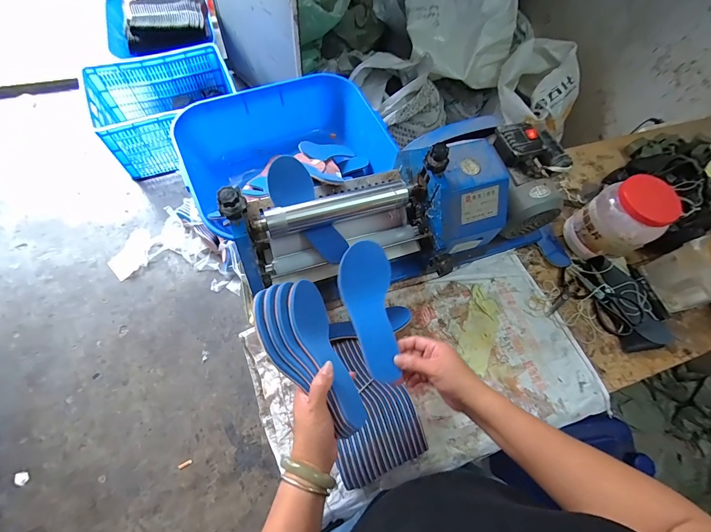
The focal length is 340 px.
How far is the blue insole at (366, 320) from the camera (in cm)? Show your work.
Edges: (361, 240), (376, 380)
True size ≈ 21.8 cm
Apparent size = √((376 − 361)² + (380 − 240)²) = 141 px
Distance from the camera = focal length × true size / apparent size = 340 × 21.8 / 141 = 52.6 cm
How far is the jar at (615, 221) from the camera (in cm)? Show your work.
Edges: (568, 247), (674, 190)
True size ≈ 26.4 cm
Apparent size = √((674 − 568)² + (247 − 190)²) = 120 px
Distance from the camera = focal length × true size / apparent size = 340 × 26.4 / 120 = 74.8 cm
